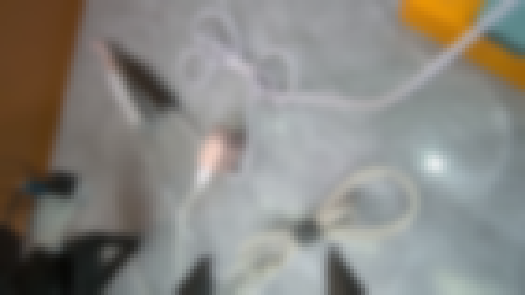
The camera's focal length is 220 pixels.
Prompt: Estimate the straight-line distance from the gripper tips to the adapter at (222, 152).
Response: About 16.6 cm.

